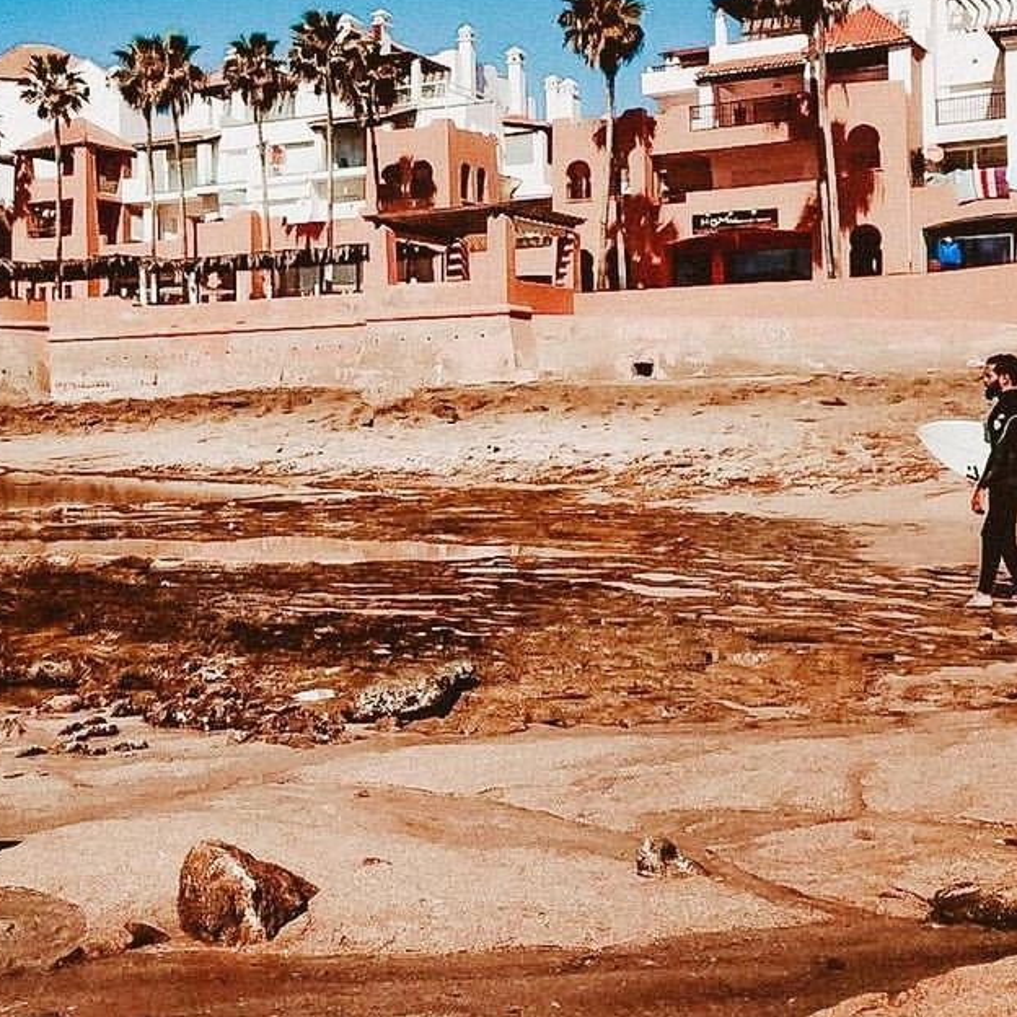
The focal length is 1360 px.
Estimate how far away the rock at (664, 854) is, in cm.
477.7
